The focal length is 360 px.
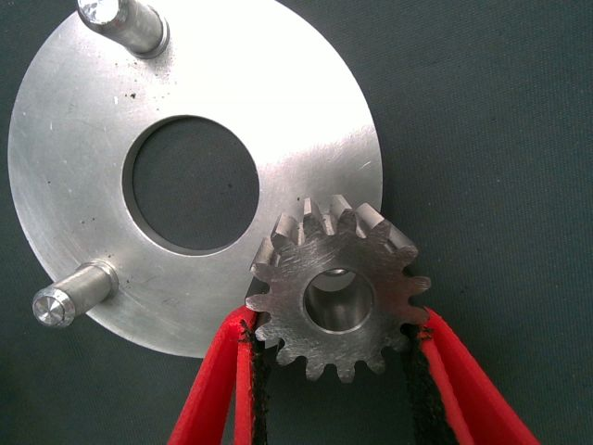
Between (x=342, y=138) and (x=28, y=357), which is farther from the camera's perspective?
(x=28, y=357)

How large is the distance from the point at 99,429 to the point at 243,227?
0.380 feet

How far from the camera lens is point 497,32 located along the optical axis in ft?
0.389

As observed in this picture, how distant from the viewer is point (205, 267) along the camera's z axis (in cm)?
13.5

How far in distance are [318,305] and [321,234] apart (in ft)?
0.068

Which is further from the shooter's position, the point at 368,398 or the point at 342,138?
the point at 368,398

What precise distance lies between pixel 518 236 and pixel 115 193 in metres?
0.150

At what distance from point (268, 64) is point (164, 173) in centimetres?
5.4

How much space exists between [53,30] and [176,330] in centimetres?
11.7

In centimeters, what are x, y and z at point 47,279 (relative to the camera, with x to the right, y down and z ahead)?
(-10.3, 2.0, 14.2)

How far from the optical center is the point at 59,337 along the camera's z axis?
0.149 m

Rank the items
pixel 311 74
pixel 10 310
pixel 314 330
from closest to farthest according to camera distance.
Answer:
pixel 314 330 → pixel 311 74 → pixel 10 310

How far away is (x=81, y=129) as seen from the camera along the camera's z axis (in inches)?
4.88

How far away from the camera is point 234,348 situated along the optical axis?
3.20 inches

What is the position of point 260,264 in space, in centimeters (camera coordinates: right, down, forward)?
(-0.9, 0.8, 7.7)

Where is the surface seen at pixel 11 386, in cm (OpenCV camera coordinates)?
(-12.8, 6.9, 15.5)

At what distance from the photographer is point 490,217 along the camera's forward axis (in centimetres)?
13.1

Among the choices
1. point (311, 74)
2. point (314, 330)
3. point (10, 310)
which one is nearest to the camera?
point (314, 330)

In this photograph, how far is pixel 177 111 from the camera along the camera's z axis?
12.2cm

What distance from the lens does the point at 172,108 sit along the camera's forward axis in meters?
0.121

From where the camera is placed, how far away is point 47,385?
15.4 cm

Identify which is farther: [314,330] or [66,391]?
[66,391]

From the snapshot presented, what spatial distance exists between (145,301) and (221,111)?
0.078 metres
